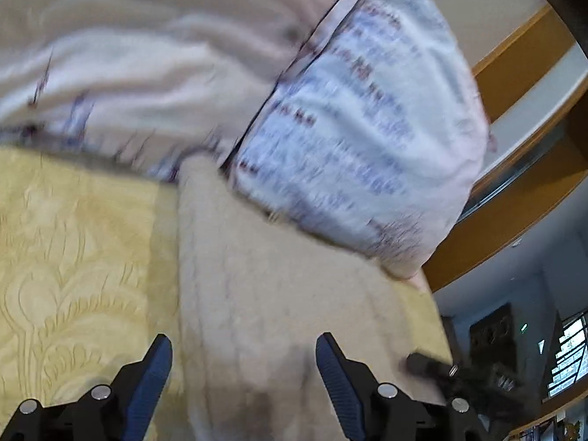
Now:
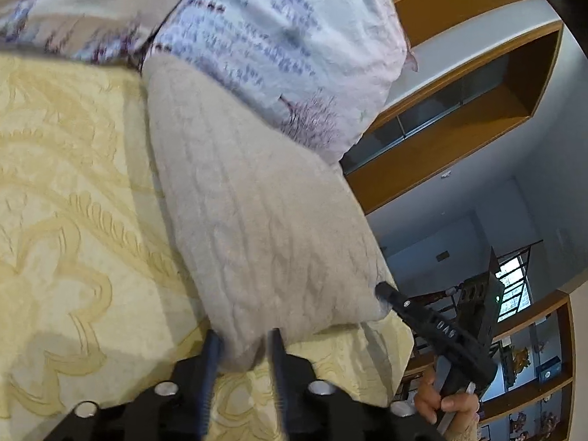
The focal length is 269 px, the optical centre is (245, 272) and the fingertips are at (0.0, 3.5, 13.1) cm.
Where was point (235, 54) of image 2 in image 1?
[327, 179]
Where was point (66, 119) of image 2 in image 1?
[147, 279]
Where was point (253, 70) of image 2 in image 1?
[345, 195]
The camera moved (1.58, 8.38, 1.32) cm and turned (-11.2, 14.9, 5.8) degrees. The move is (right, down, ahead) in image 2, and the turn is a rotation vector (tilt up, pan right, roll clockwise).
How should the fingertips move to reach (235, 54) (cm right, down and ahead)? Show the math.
Same point in image 1: (327, 179)
Lens distortion: too large to triangulate
Depth by eye ~ 20.5 cm
Right of the camera ~ -1.0 cm
Down from the camera ~ -21.8 cm
Offset = (right, down, depth) - fingertips = (-1.0, -21.8, 20.5) - (0.0, 3.5, 13.1) = (-1.0, -25.3, 7.4) cm
Between the fingers? no
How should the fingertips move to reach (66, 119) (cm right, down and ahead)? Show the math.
Same point in image 1: (147, 279)
Lens distortion: too large to triangulate
Depth by eye ~ 12.3 cm
Right of the camera ~ -11.5 cm
Down from the camera ~ -9.8 cm
Offset = (right, down, depth) - fingertips = (-11.5, -9.8, 12.3) - (0.0, 3.5, 13.1) = (-11.5, -13.3, -0.8) cm
Between the fingers? no
